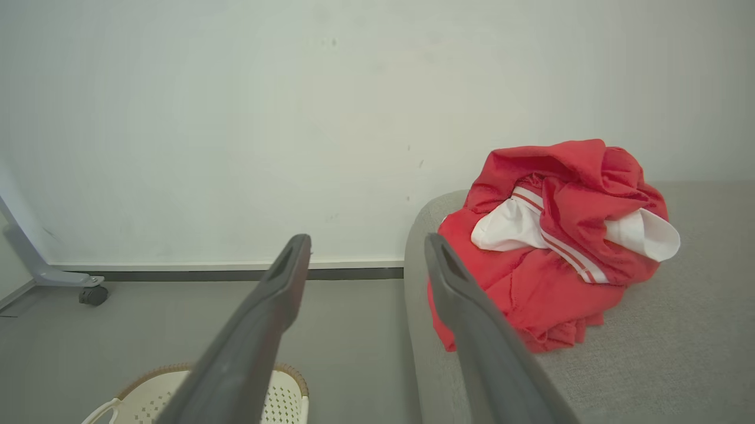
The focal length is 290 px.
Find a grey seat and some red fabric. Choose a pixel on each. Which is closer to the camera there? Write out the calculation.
Grey seat: pixel (662, 364), depth ≈ 21.9 cm
Red fabric: pixel (583, 174), depth ≈ 26.5 cm
Compare the depths: 21.9 < 26.5
Closer to the camera: grey seat
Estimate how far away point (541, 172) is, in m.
0.322
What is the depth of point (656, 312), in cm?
25.6
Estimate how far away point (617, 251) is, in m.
0.246
